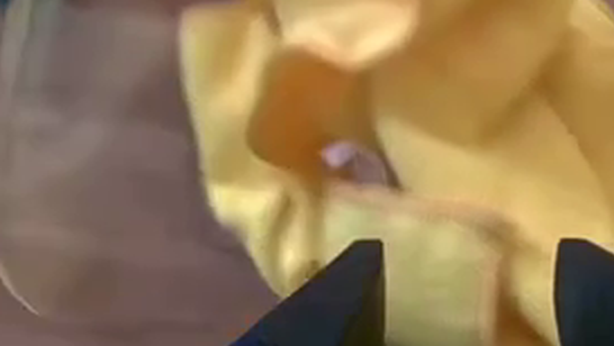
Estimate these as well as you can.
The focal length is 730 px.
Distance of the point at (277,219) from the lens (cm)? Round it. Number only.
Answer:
23
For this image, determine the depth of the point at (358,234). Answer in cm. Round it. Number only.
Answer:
20
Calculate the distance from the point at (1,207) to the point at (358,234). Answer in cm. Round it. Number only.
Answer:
18
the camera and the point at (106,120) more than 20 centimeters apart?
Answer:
yes
